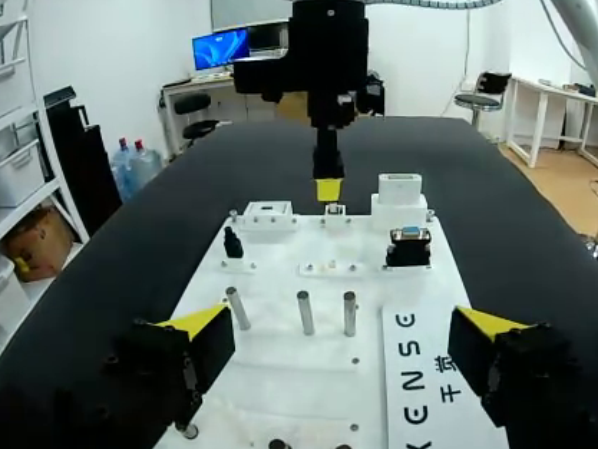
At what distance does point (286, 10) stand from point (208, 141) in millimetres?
2682

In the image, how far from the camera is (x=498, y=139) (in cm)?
248.1

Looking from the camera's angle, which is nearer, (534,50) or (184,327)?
(184,327)

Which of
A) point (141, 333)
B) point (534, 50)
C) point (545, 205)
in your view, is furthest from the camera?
point (534, 50)

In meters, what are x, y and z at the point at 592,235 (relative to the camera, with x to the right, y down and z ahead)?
(1.806, 0.124, 1.212)

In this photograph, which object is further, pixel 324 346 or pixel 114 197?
pixel 114 197

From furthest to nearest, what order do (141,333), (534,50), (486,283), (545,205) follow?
(534,50), (545,205), (486,283), (141,333)

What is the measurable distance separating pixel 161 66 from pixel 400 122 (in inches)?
96.26

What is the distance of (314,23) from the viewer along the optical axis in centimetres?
19.5

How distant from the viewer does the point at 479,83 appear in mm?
1580

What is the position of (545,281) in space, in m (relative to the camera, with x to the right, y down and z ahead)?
(0.233, 0.062, 0.216)

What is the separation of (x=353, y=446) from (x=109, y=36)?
8.400 feet

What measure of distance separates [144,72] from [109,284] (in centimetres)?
247.3

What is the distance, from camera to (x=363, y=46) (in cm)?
20.4

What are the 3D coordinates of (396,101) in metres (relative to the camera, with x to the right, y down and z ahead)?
(0.957, -1.233, 2.729)

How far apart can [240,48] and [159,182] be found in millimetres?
2626

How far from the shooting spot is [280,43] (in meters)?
2.687

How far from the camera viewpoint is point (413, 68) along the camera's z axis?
2503 millimetres

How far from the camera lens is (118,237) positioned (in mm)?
372

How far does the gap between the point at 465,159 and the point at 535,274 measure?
1.012 ft

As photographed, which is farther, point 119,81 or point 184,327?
point 119,81

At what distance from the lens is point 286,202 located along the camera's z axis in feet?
1.149

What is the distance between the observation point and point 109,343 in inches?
8.79
